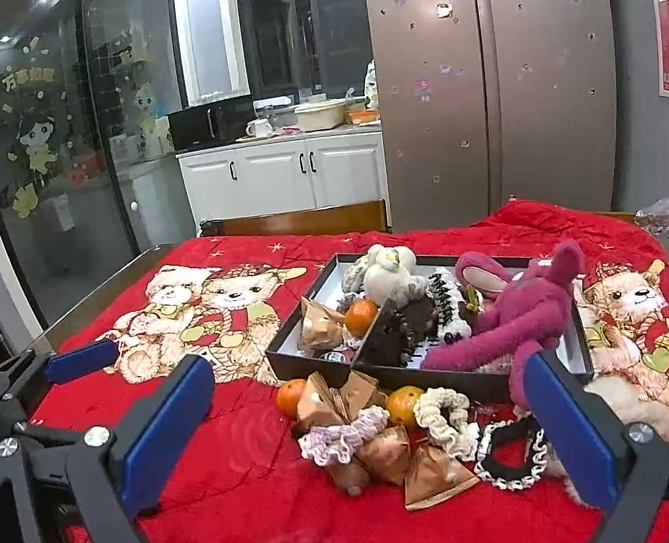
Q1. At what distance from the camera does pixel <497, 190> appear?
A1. About 127.8cm.

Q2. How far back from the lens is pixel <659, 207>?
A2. Somewhere near 53.5cm.

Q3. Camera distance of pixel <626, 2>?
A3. The camera is 71.1cm from pixel <626, 2>.

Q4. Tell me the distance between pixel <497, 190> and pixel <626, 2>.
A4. About 91.0cm.

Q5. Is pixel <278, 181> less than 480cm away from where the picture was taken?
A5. Yes

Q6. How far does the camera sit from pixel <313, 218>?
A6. I'd say 83.7cm.

